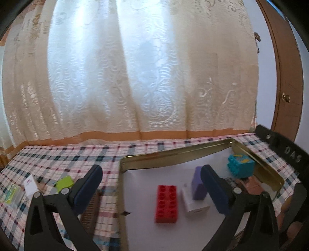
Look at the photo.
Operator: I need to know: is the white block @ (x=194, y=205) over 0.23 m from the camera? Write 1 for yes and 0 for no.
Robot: 0
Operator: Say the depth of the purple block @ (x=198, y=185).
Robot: 0.138 m
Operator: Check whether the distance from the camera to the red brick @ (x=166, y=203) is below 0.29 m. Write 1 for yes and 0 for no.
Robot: 1
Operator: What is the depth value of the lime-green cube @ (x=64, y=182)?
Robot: 0.172 m
